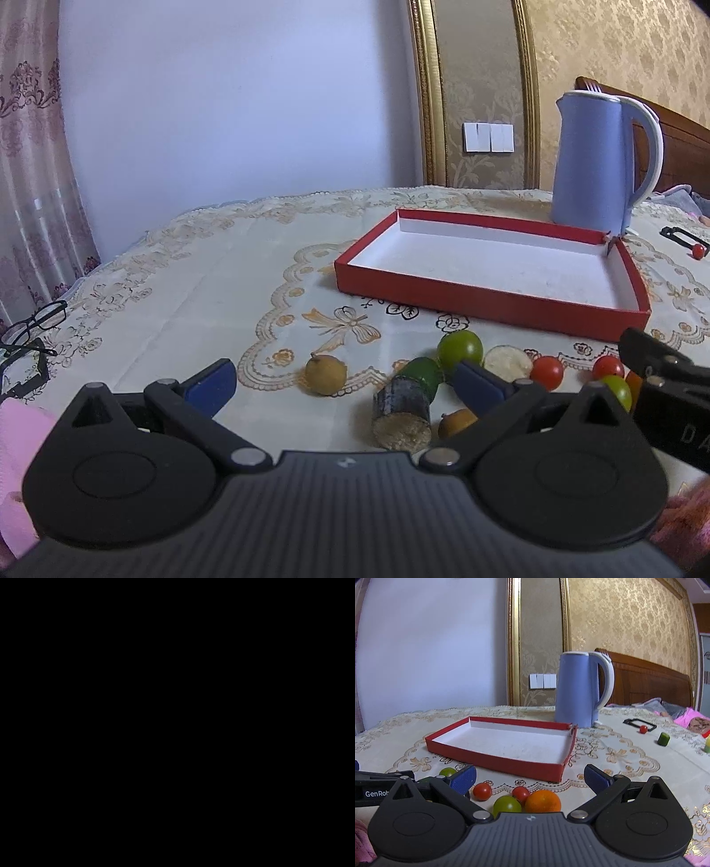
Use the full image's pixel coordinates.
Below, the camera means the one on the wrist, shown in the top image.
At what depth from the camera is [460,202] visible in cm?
58.9

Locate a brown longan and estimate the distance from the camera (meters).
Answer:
(326, 374), 0.216 meters

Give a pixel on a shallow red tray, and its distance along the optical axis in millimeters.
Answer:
[488,307], 264 millimeters

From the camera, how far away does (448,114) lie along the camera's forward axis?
0.832 meters

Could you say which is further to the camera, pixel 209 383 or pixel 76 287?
pixel 76 287

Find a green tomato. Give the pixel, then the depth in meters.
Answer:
(460, 349), 0.212 meters

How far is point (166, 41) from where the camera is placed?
73.5 centimetres

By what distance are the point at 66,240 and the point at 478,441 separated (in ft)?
4.432

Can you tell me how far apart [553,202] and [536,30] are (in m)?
0.809

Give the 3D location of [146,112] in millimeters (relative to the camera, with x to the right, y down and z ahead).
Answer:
(-655, -550, 834)

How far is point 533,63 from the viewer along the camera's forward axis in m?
0.742

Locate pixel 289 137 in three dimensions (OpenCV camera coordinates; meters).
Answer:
(-0.172, -0.433, 0.924)

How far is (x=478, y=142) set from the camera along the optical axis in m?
0.865

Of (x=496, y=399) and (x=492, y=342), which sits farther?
(x=492, y=342)

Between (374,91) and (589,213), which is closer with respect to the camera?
(589,213)

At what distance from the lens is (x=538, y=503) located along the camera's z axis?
0.134 feet

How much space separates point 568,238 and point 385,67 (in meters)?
0.777

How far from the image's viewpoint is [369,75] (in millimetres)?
852

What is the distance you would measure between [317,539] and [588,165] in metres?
0.544

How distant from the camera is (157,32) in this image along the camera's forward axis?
28.09 inches
